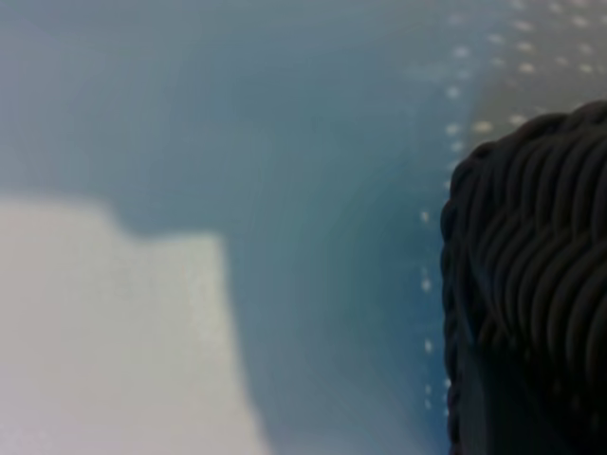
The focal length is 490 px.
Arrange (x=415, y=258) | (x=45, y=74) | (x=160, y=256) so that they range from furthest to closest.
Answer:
1. (x=415, y=258)
2. (x=160, y=256)
3. (x=45, y=74)

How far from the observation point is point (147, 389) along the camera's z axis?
163 millimetres

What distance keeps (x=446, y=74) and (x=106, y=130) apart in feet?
0.34

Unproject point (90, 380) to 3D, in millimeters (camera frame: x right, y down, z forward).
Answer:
(-69, 52, 155)

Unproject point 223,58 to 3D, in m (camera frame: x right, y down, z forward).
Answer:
(-0.024, -0.043, 0.135)

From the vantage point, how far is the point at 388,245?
0.17 meters

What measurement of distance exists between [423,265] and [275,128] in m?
0.08

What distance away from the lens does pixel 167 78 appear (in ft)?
0.43

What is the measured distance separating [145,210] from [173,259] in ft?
0.06

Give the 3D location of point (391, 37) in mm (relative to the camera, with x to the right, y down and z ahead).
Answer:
(24, -53, 147)

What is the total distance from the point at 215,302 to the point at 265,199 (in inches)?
1.50

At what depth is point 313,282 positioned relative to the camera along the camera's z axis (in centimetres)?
16.9

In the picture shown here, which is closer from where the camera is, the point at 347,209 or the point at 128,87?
the point at 128,87

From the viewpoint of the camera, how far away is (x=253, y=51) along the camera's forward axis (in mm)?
137

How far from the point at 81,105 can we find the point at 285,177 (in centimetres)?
5.9

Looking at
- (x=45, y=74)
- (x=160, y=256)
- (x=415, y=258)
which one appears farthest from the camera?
(x=415, y=258)

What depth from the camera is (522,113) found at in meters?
0.17

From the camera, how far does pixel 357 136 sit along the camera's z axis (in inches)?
6.09

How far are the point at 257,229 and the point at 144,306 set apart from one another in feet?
0.14

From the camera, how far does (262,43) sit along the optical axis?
5.38 inches

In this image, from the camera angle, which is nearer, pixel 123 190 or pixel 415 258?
pixel 123 190

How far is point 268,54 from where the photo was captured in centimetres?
13.8

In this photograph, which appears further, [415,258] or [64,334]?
[415,258]
